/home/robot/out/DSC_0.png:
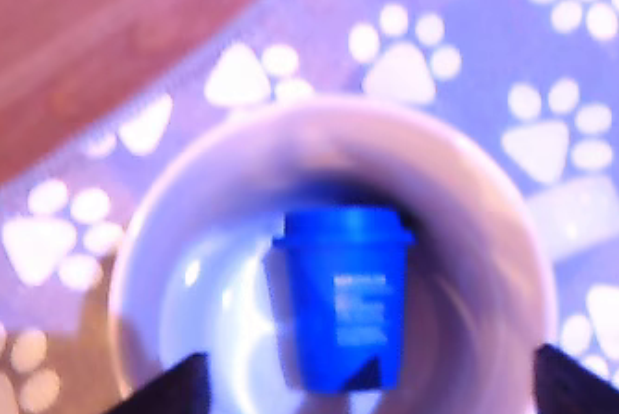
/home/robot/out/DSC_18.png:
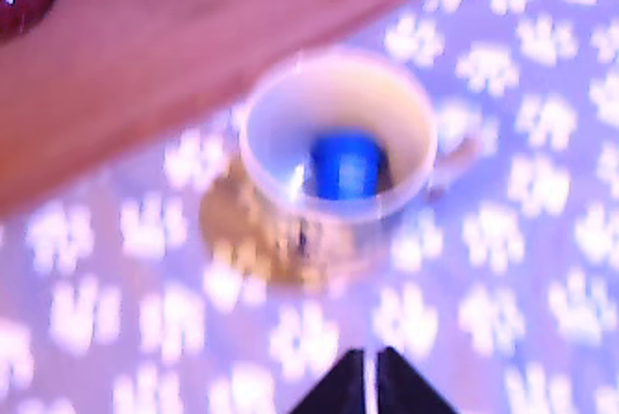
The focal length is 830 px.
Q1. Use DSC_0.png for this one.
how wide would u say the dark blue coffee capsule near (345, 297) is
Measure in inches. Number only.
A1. 1.1

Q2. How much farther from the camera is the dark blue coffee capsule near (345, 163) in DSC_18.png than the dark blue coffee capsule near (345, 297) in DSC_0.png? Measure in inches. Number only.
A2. 6.5

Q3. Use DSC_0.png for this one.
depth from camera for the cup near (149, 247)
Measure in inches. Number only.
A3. 6.2

